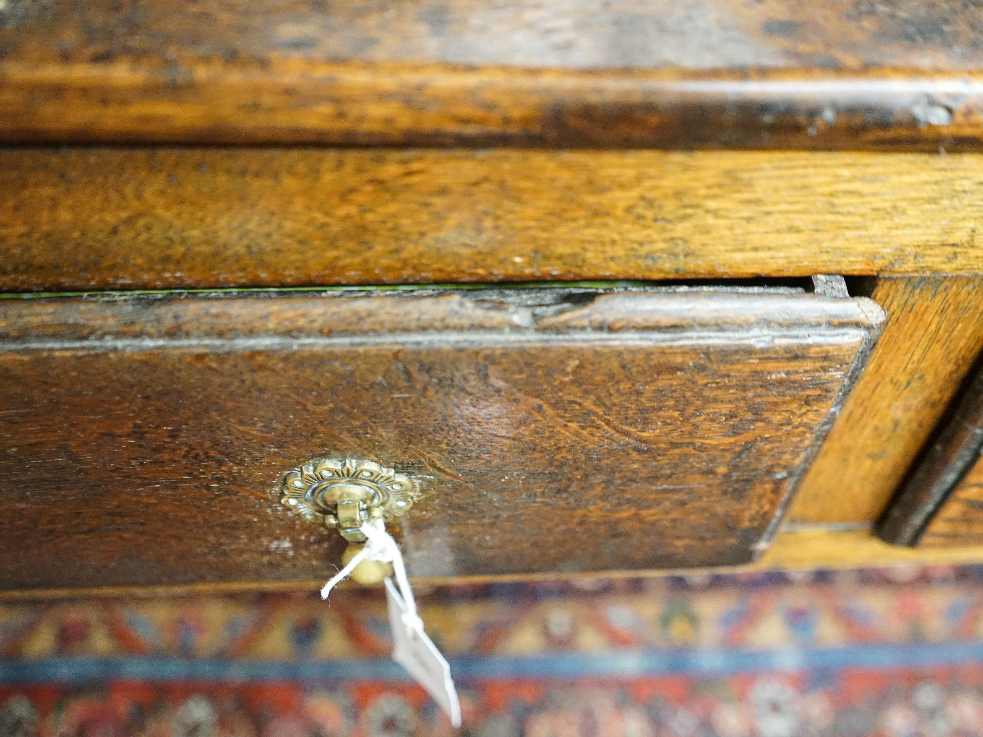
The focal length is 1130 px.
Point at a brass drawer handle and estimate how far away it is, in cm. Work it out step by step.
Pixel: (349, 502)
Endpoints: (295, 468), (391, 567)
Span in the image = √((391 - 295)² + (567 - 468)²) = 138 px
Actual span ≈ 3.7 cm
Distance from the camera = focal length · actual span / span in the image = 1130 · 3.7 / 138 = 30.3 cm
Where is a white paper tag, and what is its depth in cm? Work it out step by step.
Pixel: (420, 649)
Endpoints: (386, 579), (457, 727)
Span in the image = √((457 - 386)² + (727 - 579)²) = 164 px
Actual span ≈ 5.2 cm
Distance from the camera = focal length · actual span / span in the image = 1130 · 5.2 / 164 = 35.8 cm
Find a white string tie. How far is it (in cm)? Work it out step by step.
Pixel: (368, 551)
Endpoints: (322, 595), (389, 533)
Span in the image = √((389 - 322)² + (595 - 533)²) = 91 px
Actual span ≈ 2.6 cm
Distance from the camera = focal length · actual span / span in the image = 1130 · 2.6 / 91 = 32.3 cm
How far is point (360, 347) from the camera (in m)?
0.262
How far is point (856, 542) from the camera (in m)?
0.413
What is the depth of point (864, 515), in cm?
40.6
